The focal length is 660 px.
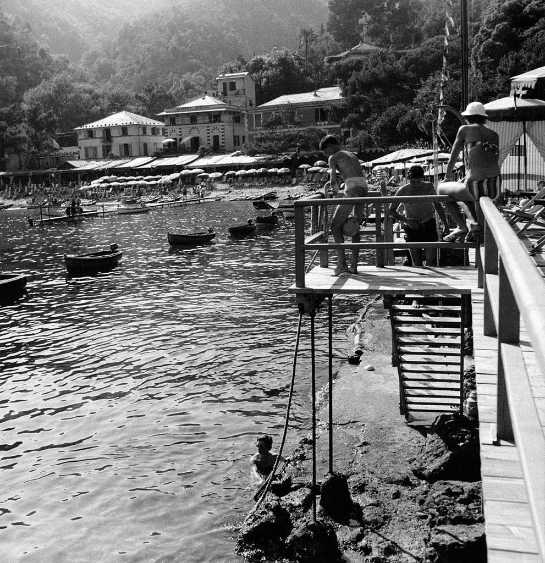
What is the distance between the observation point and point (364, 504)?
823 centimetres

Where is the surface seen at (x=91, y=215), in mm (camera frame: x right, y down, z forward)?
(-16318, -5977, 59812)

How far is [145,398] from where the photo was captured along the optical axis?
13.6 meters

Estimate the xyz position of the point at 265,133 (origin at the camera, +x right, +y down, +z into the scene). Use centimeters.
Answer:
(-79, -1758, 7894)

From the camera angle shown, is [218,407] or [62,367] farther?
[62,367]

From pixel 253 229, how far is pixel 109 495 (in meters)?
31.7

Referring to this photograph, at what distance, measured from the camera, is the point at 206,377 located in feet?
48.2

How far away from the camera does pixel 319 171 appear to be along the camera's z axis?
68312 mm

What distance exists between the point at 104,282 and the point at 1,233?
27334 mm

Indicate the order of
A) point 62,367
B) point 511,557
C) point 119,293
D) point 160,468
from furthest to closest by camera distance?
point 119,293 → point 62,367 → point 160,468 → point 511,557

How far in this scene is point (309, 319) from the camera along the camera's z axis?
1961 cm

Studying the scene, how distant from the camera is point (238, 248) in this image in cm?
3606

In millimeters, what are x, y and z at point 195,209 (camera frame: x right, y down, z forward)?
(-7147, -6662, 61562)

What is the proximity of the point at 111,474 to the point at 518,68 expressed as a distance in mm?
49053

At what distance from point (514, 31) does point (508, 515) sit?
199 ft

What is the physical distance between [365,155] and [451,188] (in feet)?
202

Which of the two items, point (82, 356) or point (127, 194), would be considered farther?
point (127, 194)

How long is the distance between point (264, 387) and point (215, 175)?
6619 cm

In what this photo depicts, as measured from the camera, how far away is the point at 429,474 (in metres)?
8.36

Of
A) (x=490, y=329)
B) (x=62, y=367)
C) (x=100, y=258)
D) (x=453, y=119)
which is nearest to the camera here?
(x=490, y=329)

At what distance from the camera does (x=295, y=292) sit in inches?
283

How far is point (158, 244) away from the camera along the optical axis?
38.9 m

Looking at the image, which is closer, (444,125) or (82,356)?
(82,356)
